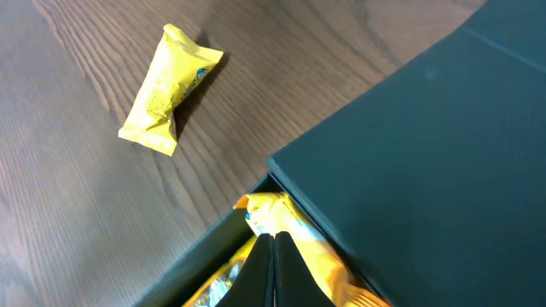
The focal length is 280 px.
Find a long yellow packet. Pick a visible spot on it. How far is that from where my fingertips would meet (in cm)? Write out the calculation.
Where the fingertips would meet: pixel (269, 253), depth ≈ 9.5 cm
Long yellow packet: pixel (184, 60), depth ≈ 25.8 cm
Forward = object depth − fingertip depth = 25.8 − 9.5 = 16.3 cm
Right of the fingertips ≈ -8.0 cm
Down from the fingertips ≈ -12.0 cm
Total distance = √(forward² + right² + down²) = √(16.3² + (-8.0)² + (-12.0)²) = 21.8 cm
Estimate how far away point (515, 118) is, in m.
0.157
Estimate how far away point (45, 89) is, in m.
0.380
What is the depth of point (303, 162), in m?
0.142
